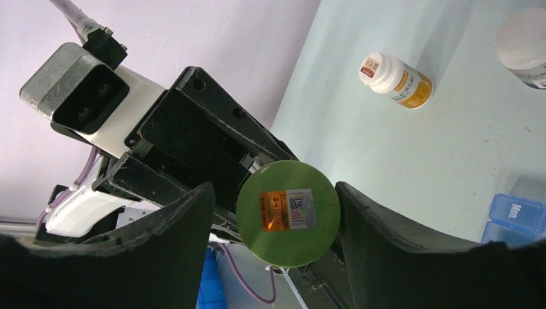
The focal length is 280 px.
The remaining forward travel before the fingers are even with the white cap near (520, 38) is 6 inches.
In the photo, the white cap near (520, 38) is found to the right of the gripper.
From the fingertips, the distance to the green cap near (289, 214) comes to 1 inch.
